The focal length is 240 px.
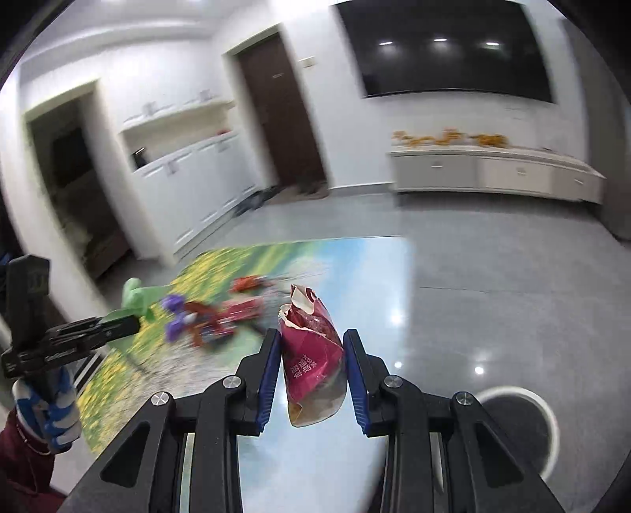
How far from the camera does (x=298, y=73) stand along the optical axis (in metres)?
1.493

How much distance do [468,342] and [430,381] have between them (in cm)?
20.3

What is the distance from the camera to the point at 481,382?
0.545 metres

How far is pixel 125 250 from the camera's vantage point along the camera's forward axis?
279.7 centimetres

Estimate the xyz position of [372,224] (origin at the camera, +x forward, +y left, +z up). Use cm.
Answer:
(152.0, -39.3, 32.5)

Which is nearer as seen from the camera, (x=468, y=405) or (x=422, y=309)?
(x=468, y=405)

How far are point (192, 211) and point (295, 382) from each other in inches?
93.08

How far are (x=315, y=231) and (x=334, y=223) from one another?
157 millimetres

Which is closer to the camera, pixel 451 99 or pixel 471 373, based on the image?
pixel 471 373

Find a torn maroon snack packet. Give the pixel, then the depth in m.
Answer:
(312,351), 0.106 m

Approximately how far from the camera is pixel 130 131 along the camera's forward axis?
4.645 ft

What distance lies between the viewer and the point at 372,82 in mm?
1285

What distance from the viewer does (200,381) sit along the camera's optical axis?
0.953 ft

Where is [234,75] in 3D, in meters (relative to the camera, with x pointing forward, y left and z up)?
(2.040, 0.913, 2.367)

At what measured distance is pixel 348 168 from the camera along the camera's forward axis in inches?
75.22

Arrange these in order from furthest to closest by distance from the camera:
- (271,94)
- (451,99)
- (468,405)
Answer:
(271,94) > (451,99) > (468,405)

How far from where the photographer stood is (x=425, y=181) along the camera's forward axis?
1.432 meters

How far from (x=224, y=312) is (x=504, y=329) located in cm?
88.4
